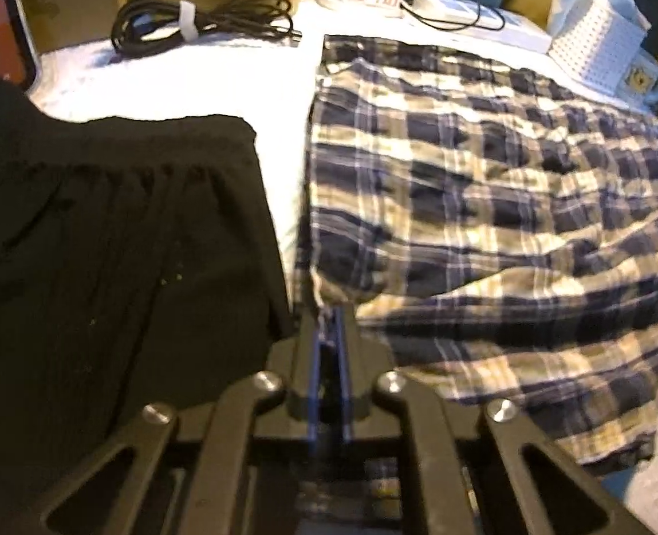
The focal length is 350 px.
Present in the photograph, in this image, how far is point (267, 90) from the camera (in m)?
0.201

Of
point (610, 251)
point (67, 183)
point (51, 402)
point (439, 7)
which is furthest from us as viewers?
point (439, 7)

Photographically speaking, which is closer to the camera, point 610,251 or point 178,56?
point 610,251

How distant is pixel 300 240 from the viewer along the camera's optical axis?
153 millimetres

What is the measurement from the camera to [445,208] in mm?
164

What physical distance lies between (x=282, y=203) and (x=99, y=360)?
0.342ft

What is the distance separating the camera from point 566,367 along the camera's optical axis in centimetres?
12.8

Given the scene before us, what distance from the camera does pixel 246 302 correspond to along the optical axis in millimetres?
120

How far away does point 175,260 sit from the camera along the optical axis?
0.383 feet

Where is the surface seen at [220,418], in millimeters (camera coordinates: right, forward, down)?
(-23, 69, 33)

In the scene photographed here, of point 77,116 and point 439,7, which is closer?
point 77,116

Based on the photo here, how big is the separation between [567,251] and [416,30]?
0.267 m

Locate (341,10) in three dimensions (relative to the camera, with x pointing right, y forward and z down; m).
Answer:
(0.013, 0.286, -0.257)

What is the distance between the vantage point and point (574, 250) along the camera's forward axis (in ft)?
0.520

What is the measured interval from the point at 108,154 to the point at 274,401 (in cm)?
12.6

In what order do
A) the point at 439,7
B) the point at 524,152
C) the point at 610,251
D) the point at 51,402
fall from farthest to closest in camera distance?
the point at 439,7 → the point at 524,152 → the point at 610,251 → the point at 51,402

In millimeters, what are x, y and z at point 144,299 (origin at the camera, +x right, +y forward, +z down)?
(-63, 110, 12)

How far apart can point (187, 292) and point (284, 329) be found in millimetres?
36

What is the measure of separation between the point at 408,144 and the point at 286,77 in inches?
3.97

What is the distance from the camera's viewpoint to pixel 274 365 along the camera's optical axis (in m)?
0.092

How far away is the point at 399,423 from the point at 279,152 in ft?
0.477

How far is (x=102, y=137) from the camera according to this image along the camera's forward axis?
5.26 inches

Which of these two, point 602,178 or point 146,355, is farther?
point 602,178
